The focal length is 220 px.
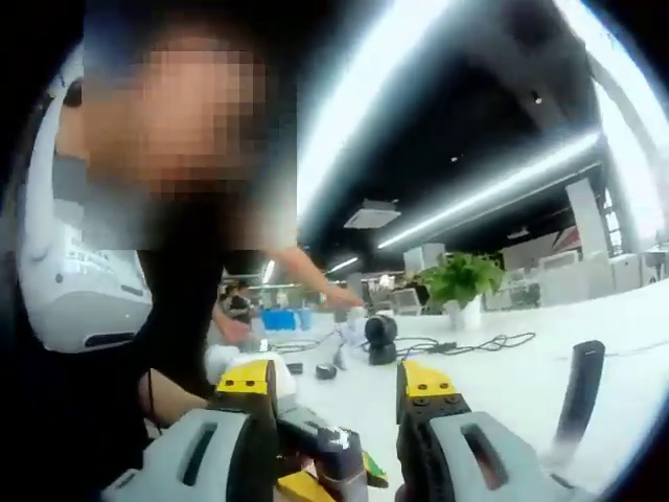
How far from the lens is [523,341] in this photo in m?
0.421

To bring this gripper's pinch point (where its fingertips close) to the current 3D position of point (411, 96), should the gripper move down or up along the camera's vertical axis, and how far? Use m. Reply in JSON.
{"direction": "up", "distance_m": 1.643}

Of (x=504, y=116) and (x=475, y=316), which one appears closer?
(x=475, y=316)

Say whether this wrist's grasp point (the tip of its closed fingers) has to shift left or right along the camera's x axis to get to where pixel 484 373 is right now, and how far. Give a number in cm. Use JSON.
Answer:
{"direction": "right", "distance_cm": 26.6}

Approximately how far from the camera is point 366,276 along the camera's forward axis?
17.735ft

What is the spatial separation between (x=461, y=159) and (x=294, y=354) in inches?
124.13

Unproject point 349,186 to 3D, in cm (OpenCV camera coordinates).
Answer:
(6.9, -107.8, 323.9)

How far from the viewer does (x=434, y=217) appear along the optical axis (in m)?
4.069

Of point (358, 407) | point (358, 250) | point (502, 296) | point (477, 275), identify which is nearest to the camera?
point (358, 407)

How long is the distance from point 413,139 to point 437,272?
7.086 feet

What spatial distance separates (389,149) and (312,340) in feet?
7.832

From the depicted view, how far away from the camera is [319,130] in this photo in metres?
2.097

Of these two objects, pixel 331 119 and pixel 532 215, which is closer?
pixel 331 119

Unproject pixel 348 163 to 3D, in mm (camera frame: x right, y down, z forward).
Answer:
(46, -1235, 2723)

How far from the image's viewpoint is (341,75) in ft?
4.744

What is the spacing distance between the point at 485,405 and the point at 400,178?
3.249 metres

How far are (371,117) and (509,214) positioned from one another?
146.93 inches

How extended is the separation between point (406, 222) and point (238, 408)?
4.682 meters

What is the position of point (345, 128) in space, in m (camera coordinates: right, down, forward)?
(0.004, -1.392, 2.087)

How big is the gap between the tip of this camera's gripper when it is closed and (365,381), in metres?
0.384

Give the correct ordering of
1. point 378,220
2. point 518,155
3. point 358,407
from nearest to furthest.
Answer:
point 358,407, point 518,155, point 378,220

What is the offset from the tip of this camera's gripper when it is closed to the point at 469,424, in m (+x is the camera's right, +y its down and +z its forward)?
(0.025, -0.007, -0.085)

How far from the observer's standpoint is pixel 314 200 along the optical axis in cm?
352.7

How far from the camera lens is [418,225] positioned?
14.340ft

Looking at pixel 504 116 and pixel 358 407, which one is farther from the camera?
pixel 504 116

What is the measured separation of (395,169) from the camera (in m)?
2.895

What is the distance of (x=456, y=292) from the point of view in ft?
2.461
